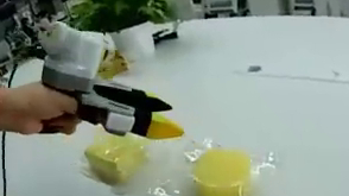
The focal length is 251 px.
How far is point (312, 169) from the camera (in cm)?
28.4
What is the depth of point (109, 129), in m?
0.294
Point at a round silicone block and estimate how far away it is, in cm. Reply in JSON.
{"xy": [221, 176], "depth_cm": 28.7}
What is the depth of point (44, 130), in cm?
31.0
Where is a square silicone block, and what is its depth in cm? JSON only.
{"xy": [115, 157], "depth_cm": 37.2}
